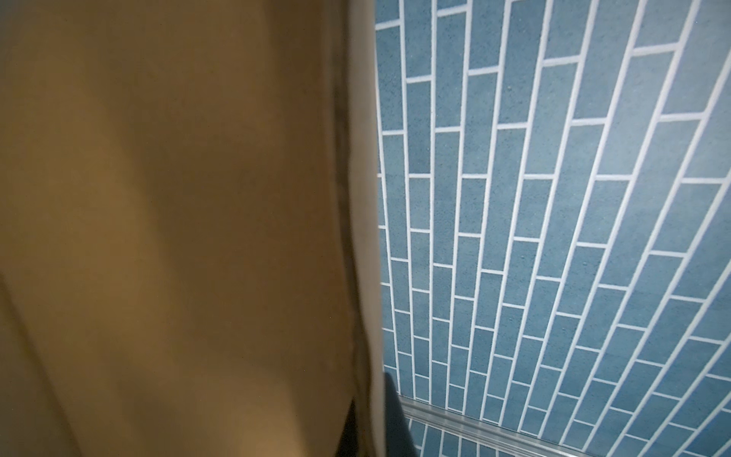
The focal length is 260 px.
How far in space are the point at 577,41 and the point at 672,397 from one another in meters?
0.550

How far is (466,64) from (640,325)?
17.62 inches

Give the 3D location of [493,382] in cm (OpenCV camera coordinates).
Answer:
(26.4, 29.0, 55.9)

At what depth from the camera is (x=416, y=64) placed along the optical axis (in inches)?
13.76

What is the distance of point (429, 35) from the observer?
33.1 centimetres

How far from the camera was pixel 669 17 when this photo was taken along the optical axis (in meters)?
0.255

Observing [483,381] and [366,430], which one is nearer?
[366,430]

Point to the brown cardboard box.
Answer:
(169, 221)

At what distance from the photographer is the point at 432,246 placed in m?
0.464

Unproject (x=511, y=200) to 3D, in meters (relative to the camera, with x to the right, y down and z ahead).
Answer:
(0.207, -0.054, 0.381)

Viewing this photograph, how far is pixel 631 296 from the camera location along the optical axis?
0.381 m

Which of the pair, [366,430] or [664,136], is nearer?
[366,430]

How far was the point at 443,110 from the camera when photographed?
0.363 m

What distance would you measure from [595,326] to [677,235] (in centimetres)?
17.0

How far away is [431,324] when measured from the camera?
549mm

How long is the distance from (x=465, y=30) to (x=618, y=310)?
1.445 feet

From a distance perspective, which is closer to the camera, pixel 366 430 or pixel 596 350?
pixel 366 430

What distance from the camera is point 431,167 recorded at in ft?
1.320
